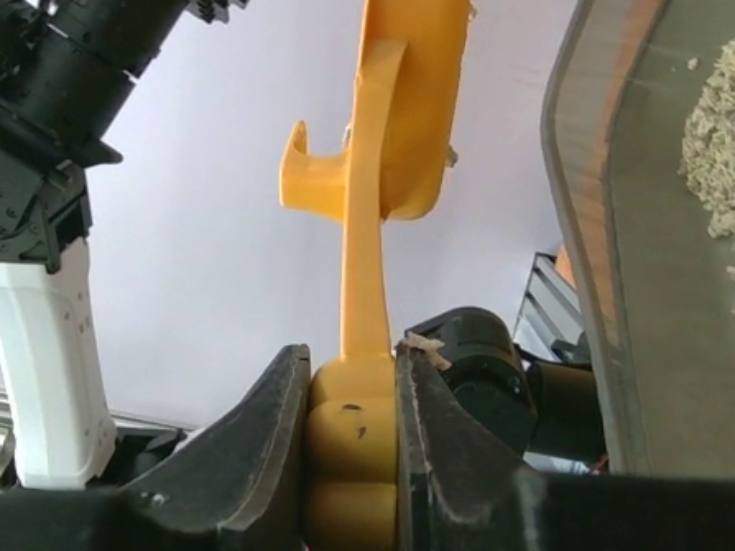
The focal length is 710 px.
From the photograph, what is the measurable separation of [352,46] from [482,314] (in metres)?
0.35

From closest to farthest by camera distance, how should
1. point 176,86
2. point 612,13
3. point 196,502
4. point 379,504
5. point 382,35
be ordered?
point 196,502
point 379,504
point 382,35
point 612,13
point 176,86

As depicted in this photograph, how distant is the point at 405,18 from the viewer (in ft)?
0.67

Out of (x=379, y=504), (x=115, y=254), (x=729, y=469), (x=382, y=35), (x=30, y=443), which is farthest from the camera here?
(x=115, y=254)

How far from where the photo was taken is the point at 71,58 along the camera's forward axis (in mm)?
380

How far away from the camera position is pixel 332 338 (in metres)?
0.81

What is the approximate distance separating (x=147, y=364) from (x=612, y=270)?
60.0cm

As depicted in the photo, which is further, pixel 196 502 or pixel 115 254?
pixel 115 254

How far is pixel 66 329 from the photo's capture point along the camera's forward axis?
452mm

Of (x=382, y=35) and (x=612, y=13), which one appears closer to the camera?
(x=382, y=35)

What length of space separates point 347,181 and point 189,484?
0.12 meters

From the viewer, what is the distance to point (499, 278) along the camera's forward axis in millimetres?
786

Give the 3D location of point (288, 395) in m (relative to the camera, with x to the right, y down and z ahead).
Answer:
(-0.013, 0.020, 0.116)

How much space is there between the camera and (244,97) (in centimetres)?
72.4

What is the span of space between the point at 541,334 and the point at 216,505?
26.05 inches

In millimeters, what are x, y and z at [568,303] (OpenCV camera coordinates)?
(183, 26, 648)

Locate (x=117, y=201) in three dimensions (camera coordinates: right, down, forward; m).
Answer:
(-0.271, -0.080, 0.757)

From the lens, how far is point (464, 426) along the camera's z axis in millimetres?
101

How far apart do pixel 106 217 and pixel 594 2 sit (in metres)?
0.56

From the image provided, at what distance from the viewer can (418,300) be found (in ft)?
2.61

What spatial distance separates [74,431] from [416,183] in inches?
14.64

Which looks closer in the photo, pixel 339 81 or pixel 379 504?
pixel 379 504

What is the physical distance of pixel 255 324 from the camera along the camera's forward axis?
0.80 metres
